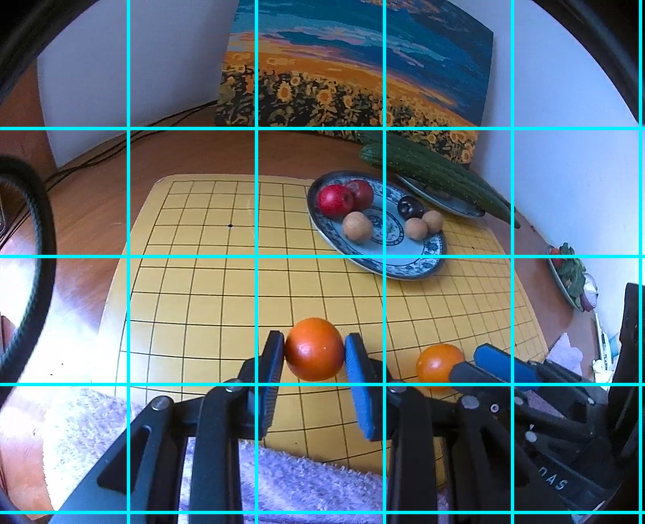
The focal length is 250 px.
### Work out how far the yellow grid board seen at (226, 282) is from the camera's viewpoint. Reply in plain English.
The depth is 16.7 cm.

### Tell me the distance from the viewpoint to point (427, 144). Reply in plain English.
It's 37.5 cm away.

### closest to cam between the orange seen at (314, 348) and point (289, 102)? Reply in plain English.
The orange seen at (314, 348) is nearer the lens.

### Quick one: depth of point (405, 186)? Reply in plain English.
I'd say 31.0 cm.

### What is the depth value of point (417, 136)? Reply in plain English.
Its depth is about 36.5 cm.

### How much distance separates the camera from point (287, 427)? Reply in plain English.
Point (287, 427) sits about 12.1 cm away.

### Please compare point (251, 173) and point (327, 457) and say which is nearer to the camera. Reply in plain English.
Point (327, 457) is in front.

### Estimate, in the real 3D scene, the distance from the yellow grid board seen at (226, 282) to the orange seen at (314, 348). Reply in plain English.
That's roughly 8.8 cm.

